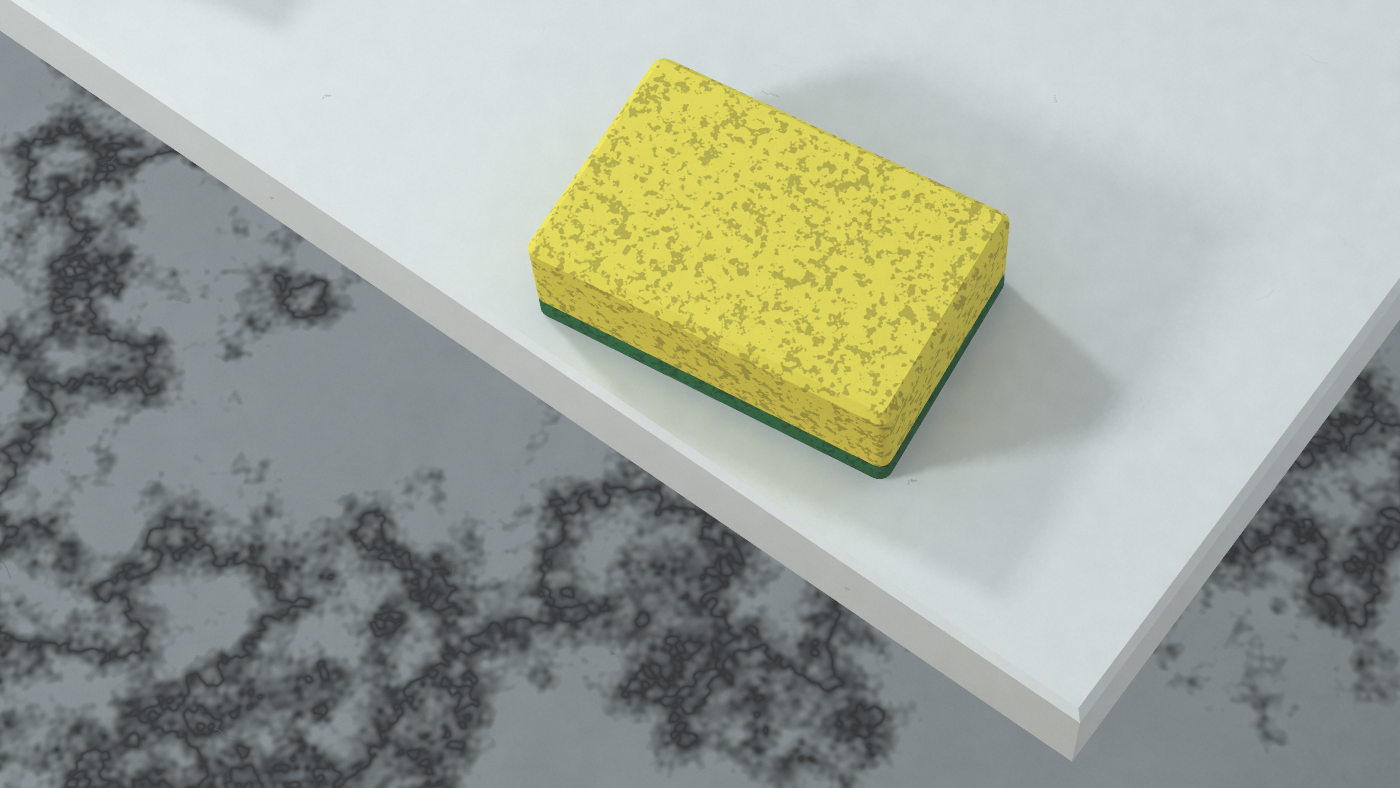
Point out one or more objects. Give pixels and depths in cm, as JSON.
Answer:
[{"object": "sponge", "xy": [771, 265], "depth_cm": 63.9}]

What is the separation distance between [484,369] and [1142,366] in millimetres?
909

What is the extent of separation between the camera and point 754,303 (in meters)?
0.63

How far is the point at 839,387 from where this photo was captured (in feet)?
2.04

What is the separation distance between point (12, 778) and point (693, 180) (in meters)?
0.91

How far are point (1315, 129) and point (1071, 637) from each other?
0.15m

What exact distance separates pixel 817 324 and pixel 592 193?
6.4 centimetres

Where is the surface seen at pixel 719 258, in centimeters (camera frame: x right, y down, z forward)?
(0.5, -3.2, 64.0)

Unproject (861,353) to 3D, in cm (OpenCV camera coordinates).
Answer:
(3.7, -0.9, 62.7)

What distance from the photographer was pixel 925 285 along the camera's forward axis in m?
0.63

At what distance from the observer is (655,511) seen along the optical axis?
149.3 centimetres

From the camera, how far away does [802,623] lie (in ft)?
4.79

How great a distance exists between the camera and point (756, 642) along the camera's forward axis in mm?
1455

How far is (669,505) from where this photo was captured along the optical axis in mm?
1494

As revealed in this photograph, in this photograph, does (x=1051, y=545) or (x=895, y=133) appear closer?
(x=1051, y=545)

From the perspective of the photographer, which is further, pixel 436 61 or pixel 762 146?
pixel 436 61

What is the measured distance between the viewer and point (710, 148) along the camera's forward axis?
654 millimetres

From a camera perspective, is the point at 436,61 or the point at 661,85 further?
the point at 436,61
